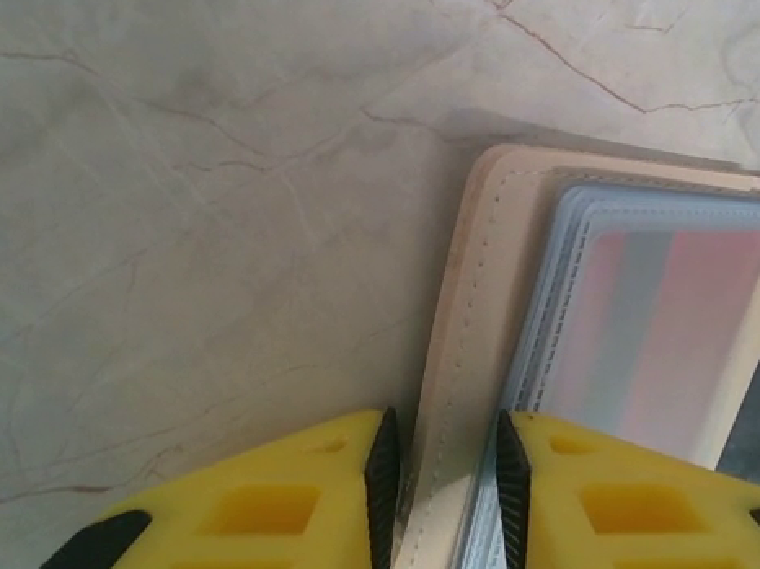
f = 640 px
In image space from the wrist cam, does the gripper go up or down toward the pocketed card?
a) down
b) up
b
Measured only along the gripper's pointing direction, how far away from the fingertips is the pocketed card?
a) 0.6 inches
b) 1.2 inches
a
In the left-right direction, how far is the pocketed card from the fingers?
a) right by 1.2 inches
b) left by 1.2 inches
a
